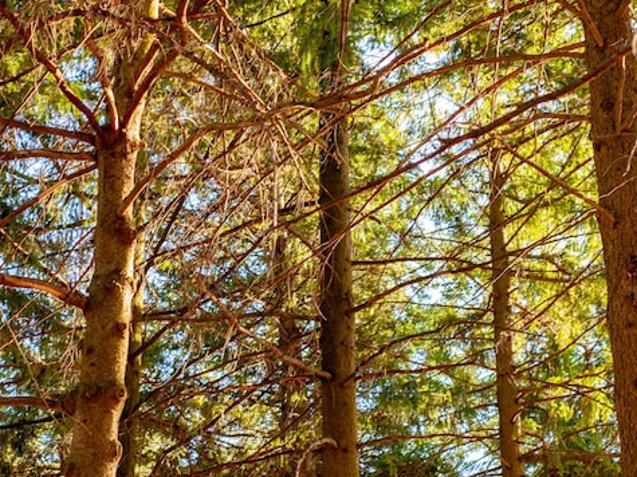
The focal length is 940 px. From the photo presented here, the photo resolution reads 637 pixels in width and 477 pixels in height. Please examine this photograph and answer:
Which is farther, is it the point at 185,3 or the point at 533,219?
the point at 533,219

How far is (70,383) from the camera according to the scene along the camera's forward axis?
7.19 m

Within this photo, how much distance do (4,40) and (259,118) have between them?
159cm

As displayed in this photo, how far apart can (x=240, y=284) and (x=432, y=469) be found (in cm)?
521

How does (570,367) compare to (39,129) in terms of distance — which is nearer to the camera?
(39,129)

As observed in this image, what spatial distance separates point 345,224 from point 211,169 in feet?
8.75

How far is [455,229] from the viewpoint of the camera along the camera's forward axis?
937cm

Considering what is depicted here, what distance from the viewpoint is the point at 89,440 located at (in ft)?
12.3

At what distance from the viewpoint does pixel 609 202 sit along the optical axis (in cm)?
360

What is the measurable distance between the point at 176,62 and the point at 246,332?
147cm

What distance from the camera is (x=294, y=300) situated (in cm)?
691

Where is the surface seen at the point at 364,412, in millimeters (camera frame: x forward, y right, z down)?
(9694, 472, 1798)

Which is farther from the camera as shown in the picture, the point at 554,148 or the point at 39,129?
the point at 554,148

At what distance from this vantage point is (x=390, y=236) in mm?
9249

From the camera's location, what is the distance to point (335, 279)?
601 cm

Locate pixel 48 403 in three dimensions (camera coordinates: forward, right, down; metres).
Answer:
(3.80, -1.09, 0.67)

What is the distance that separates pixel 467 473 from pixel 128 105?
7.14 metres

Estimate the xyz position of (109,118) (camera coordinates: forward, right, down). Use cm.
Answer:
(426, -95, -54)

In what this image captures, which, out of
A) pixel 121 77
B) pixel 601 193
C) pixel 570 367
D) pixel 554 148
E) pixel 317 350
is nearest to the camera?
pixel 601 193

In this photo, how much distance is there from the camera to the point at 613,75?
3728mm

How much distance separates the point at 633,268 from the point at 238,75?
5.37 feet

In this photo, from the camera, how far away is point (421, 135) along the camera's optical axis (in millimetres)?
7721

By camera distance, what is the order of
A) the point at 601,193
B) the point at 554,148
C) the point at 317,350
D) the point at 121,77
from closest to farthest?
the point at 601,193 → the point at 121,77 → the point at 317,350 → the point at 554,148
